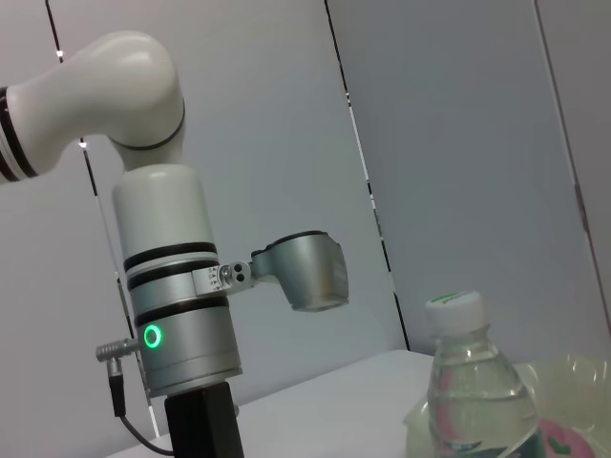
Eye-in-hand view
[request] If you measured straight from the bottle at x=482, y=414 to the cap at x=454, y=314 with a ruler, what would you get?
Options: 56 millimetres | 26 millimetres
[reply] 56 millimetres
[request] Estimate the camera's range to the cap.
Options: 224 millimetres | 448 millimetres | 317 millimetres
[reply] 317 millimetres
[request] Check whether the width of the cap is under 80 millimetres.
Options: Yes | No
[reply] Yes
